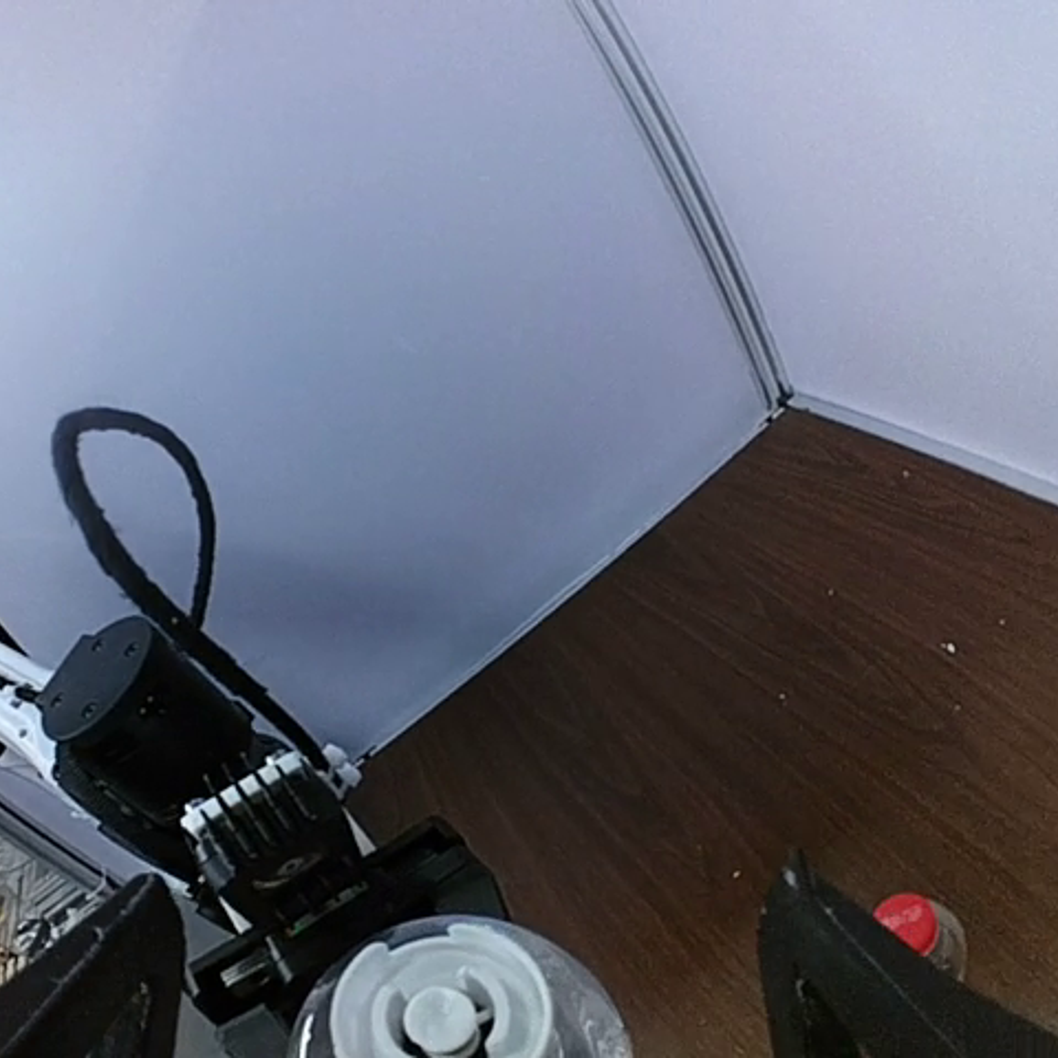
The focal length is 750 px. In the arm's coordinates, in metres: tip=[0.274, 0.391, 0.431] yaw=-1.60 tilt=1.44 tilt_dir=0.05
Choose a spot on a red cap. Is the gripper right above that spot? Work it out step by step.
Red cap: pixel (913, 915)
Where the gripper would land: (492, 939)
Gap right in the image ≈ 0.072 m
Gap up in the image ≈ 0.072 m
Image right, in the arm's axes = (cos(yaw), sin(yaw)) = (cos(-1.60), sin(-1.60)) = (-0.029, -1.000)
Image up, in the arm's axes = (-sin(yaw), cos(yaw)) = (1.000, -0.029)
Move = gap right × image right + gap up × image up = 0.072 × (-0.029, -1.000) + 0.072 × (1.000, -0.029) = (0.070, -0.074) m
Goal = tip + move = (0.274, 0.391) + (0.070, -0.074) = (0.344, 0.317) m
Length of the move = √(0.070² + (-0.074)²) = 0.102 m
Lined up (within 0.02 m)? 0.102 ≥ 0.02, so no
